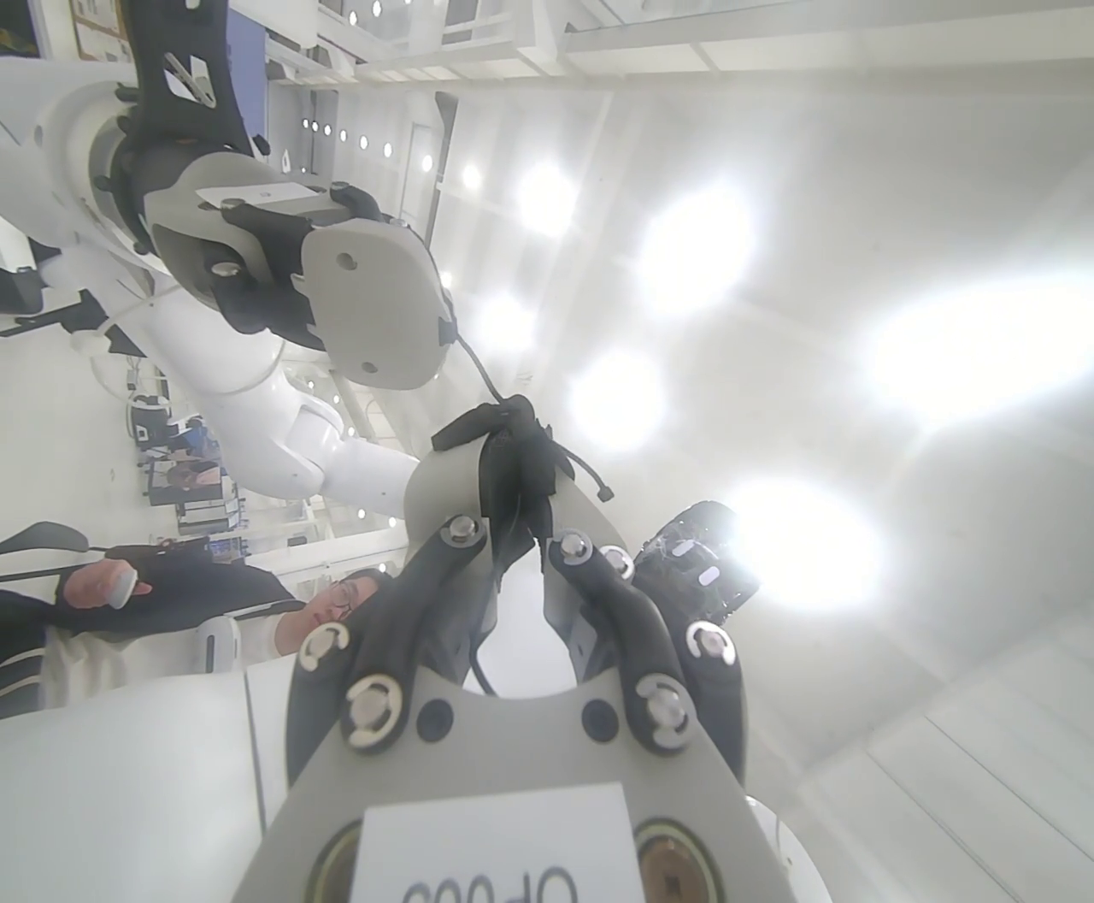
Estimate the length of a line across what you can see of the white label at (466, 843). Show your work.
Physical span ≈ 3.6 cm
Endpoints: (361, 843), (633, 843)
Span in pixels = 633 − 361 = 272 px
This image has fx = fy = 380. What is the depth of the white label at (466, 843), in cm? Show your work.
Depth = focal length × physical span / span in pixels = 380 × 3.6 / 272 = 5.0 cm
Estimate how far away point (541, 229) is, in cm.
486.2
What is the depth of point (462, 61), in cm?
471.7
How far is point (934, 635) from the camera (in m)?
3.586
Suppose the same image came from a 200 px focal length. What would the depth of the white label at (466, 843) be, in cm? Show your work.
Depth = focal length × physical span / span in pixels = 200 × 3.6 / 272 = 2.6 cm
